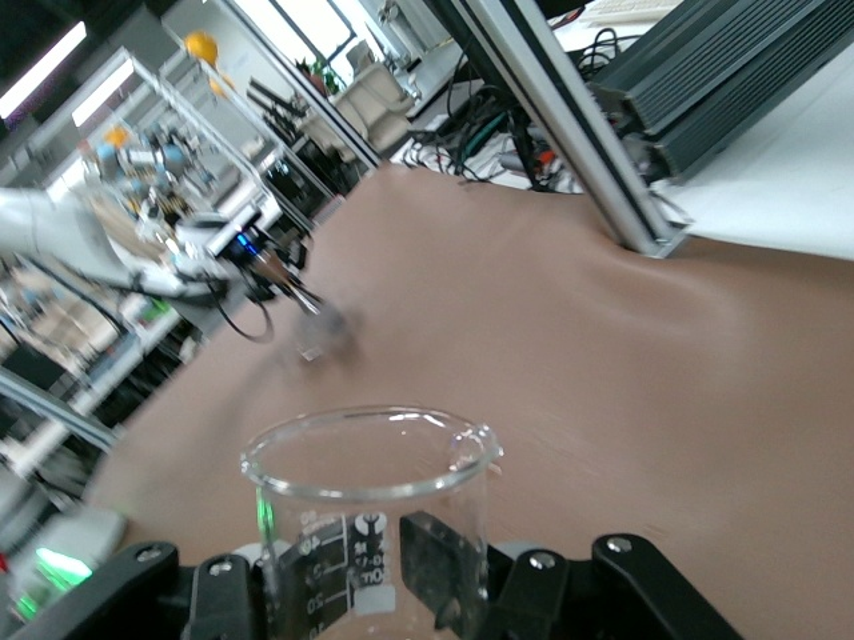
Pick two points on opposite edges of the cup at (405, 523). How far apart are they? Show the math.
Real size ≈ 4.7 cm
Edge pixels: (259, 523), (485, 523)
Apparent size = 485 − 259 = 226 px
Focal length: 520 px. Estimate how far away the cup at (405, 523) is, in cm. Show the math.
Depth = focal length × real size / apparent size = 520 × 4.7 / 226 = 10.8 cm
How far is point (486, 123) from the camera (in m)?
1.065
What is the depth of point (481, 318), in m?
0.644
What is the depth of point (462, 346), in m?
0.631
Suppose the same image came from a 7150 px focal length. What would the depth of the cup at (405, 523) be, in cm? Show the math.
Depth = focal length × real size / apparent size = 7150 × 4.7 / 226 = 148.7 cm
